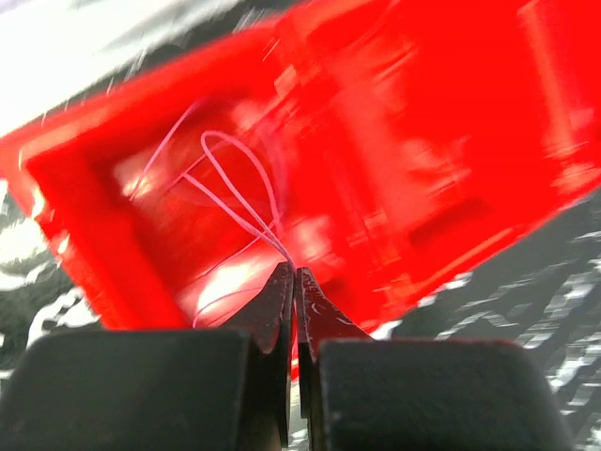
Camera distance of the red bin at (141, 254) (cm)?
21.4
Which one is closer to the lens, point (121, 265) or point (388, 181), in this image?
point (121, 265)
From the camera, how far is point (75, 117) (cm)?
13.6
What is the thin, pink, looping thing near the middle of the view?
It looks like a thin pink wire or string.
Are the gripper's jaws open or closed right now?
The gripper is closed, with its tips together.
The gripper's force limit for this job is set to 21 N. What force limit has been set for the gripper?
The gripper's force limit is set to 21 N.
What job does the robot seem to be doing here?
Handling a thin pink strand over a red container
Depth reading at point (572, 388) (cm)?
34.2
